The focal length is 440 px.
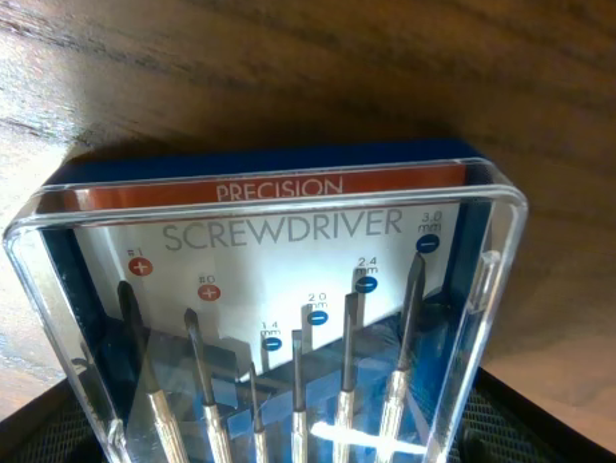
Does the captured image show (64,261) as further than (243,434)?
No

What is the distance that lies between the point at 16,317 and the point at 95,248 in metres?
0.04

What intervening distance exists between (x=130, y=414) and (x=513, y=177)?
78 millimetres

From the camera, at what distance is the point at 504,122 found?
7.1 centimetres

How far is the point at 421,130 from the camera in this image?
0.229ft

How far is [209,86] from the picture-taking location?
6.2cm

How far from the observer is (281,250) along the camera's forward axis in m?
0.06

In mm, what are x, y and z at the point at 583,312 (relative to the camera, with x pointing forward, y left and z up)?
(98, -59, -18)

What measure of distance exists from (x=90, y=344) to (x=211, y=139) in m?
0.04

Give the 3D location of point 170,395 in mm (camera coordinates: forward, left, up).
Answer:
(74, 24, -29)

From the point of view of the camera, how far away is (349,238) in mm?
64

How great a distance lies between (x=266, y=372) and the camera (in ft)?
0.24

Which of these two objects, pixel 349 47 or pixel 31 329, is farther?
pixel 31 329

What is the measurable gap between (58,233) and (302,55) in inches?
1.66

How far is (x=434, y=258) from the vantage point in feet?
0.22

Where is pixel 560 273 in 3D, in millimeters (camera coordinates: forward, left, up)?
(91, -50, -8)

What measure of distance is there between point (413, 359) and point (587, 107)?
1.91 inches

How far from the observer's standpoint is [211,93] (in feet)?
0.21

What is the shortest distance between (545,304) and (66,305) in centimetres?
9.2

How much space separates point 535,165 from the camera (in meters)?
0.08
